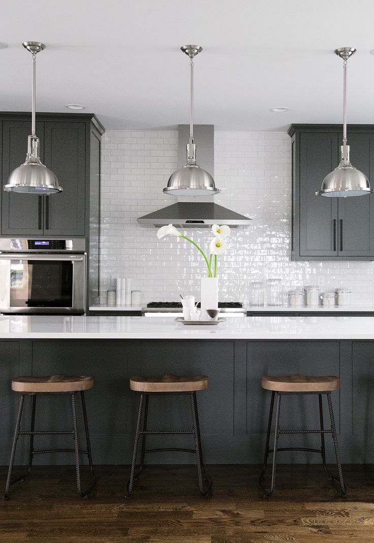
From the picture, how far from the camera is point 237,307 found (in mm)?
5207

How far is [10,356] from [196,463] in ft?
4.60

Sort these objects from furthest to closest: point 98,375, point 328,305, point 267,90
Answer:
point 328,305, point 267,90, point 98,375

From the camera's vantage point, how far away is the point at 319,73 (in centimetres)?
396

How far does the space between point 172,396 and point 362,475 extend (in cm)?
133

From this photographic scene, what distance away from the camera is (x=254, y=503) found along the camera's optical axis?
290cm

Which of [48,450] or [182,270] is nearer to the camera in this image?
[48,450]

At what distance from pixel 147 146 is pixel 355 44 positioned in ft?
9.06

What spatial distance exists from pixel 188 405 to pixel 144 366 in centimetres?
40

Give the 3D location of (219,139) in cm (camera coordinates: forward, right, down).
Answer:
(571, 36, -146)

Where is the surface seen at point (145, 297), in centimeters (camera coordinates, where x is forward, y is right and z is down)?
(569, -46, 29)

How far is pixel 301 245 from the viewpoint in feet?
17.5

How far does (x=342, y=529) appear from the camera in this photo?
2627mm

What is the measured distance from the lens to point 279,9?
296cm

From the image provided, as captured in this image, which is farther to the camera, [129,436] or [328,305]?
[328,305]

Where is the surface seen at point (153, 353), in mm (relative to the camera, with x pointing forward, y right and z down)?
(3424, -222, 546)

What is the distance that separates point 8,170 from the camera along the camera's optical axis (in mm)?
5012

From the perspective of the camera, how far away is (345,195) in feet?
11.9

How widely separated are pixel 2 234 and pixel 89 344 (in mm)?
2161

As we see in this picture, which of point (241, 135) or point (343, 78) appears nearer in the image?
point (343, 78)

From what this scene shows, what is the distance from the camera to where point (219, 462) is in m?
3.46

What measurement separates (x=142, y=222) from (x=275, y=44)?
229 centimetres

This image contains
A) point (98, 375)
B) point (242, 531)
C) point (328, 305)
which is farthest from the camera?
point (328, 305)
